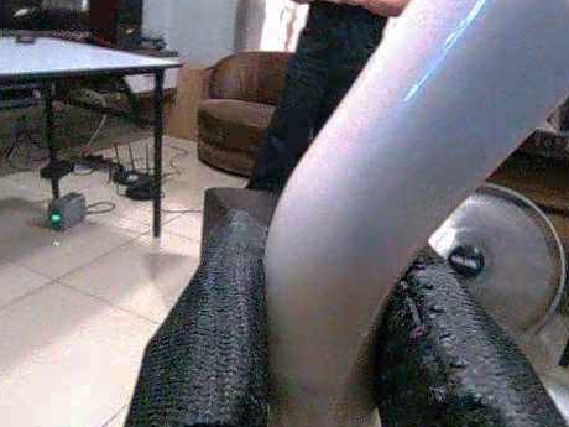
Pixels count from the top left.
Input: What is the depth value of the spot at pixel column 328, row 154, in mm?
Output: It's roughly 71 millimeters from the lens.
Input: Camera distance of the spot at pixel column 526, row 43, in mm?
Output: Roughly 63 millimeters from the viewpoint.
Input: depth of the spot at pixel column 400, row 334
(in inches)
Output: The depth is 2.7 inches.
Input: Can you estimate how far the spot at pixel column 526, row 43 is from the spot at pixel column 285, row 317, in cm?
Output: I get 4.8 centimeters.
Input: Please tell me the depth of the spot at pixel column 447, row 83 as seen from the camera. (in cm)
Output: The depth is 6.4 centimeters.
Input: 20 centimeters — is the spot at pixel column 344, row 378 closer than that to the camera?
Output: yep
